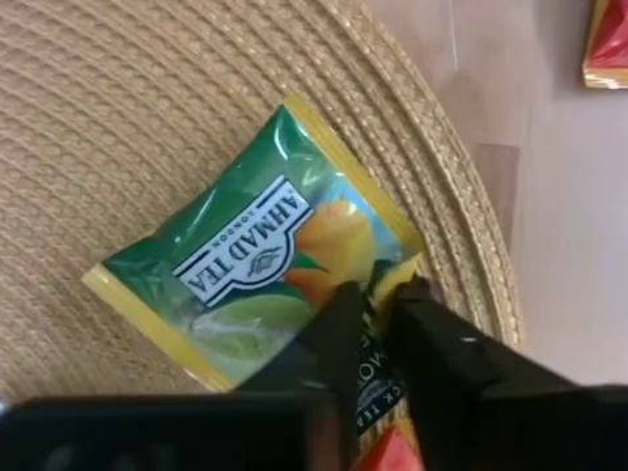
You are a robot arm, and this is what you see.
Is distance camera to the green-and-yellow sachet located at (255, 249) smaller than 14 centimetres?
yes
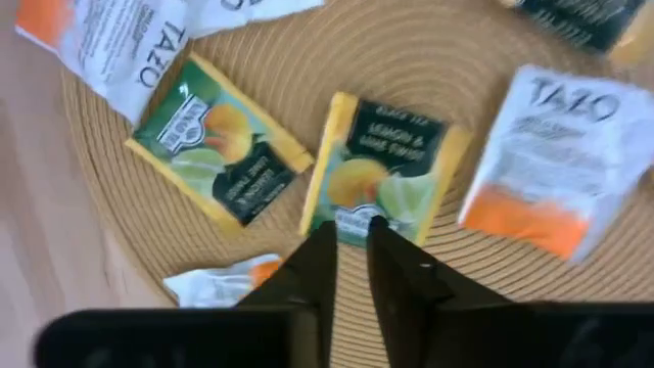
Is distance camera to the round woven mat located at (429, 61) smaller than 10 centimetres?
no
